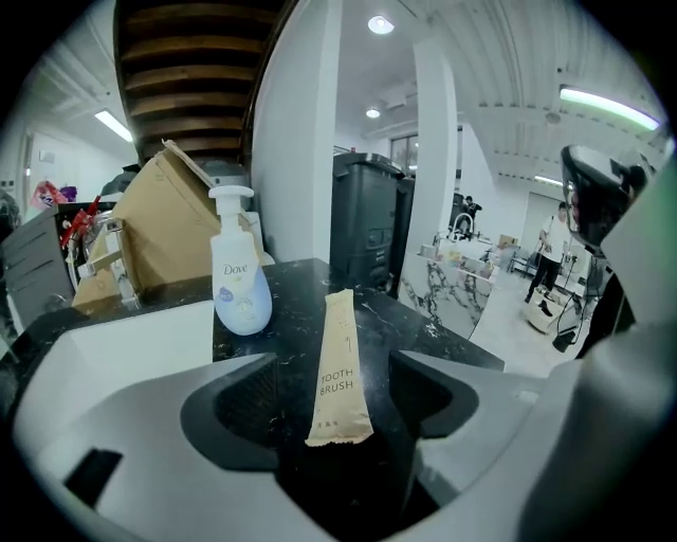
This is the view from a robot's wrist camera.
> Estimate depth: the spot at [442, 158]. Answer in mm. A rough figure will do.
It's roughly 867 mm from the lens.
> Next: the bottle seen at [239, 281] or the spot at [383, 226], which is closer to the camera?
The bottle seen at [239, 281] is closer to the camera.
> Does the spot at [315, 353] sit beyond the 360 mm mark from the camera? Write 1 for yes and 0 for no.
0
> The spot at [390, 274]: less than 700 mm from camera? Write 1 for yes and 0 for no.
0
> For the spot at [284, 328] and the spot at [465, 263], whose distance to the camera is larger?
The spot at [465, 263] is more distant.
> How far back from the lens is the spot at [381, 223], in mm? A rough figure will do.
About 1044 mm.
